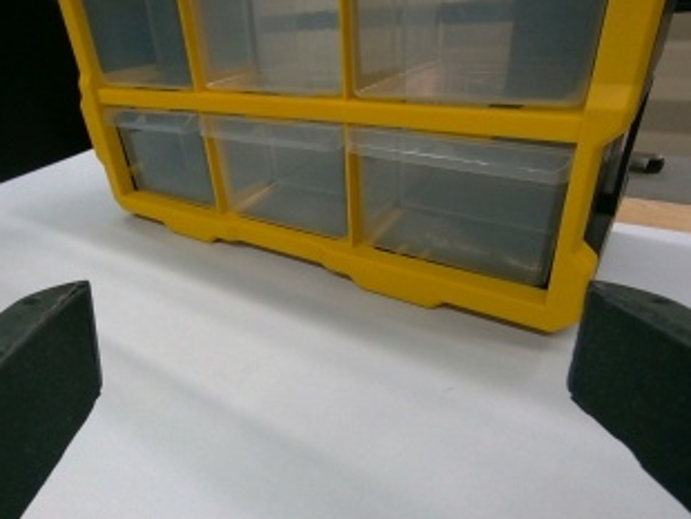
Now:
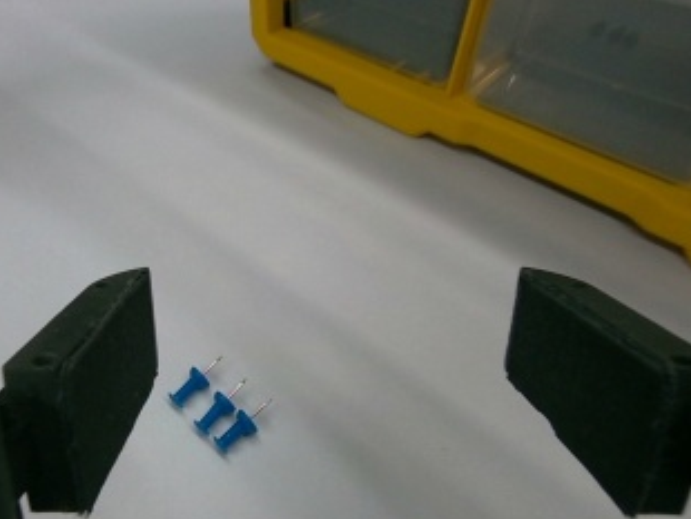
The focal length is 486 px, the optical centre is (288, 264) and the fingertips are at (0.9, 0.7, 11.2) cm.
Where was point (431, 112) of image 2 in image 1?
[212, 225]
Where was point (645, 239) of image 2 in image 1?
[334, 275]
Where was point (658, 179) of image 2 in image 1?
[327, 238]
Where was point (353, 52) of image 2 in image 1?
[172, 198]
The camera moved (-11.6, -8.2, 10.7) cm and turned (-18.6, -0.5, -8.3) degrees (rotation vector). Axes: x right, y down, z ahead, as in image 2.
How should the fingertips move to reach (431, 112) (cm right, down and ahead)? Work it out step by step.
Match in image 1: (212, 225)
Lens distortion: small
Without the rotation = (212, 225) rotated by (18.6, 0.5, 8.3) degrees = (229, 45)
Parallax in x = 229 - 431 = -202 px
Pixels from centre = 229 - 288 = -59 px
Depth = (focal length * move right - pixels from centre * move ahead) / parallax = (486 * (-11.6) - (-59) * 10.7) / (-202) = (-5637.6 - (-631.3)) / (-202) = -5006.3 / (-202) = 24.8 cm
Right of the camera = (x - centre x) * depth / focal length = (431 - 288) * 24.8 / 486 = 7.3 cm
Down from the camera = (y - centre y) * depth / focal length = (112 - 264) * 24.8 / 486 = -7.8 cm
From the fingertips = (right, down, depth) - fingertips = (7.3, -7.8, 24.8) - (0.9, 0.7, 11.2) = (6.4, -8.5, 13.6) cm
If I closed now, would that point be between the fingertips? no
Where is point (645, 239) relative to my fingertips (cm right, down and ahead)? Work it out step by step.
Match in image 1: (334, 275)
Lens distortion: small
Without the rotation = (334, 275) rotated by (18.6, 0.5, 8.3) degrees = (350, 120)
Parallax in x = 350 - 645 = -295 px
Pixels from centre = 350 - 288 = 62 px
Depth = (focal length * move right - pixels from centre * move ahead) / parallax = (486 * (-11.6) - 62 * 10.7) / (-295) = (-5637.6 - 663.4) / (-295) = -6301 / (-295) = 21.4 cm
Right of the camera ~ 15.9 cm
Down from the camera ~ -1.1 cm
From the fingertips = (right, down, depth) - fingertips = (15.9, -1.1, 21.4) - (0.9, 0.7, 11.2) = (15.0, -1.8, 10.2) cm
If I closed now, would that point be between the fingertips? no
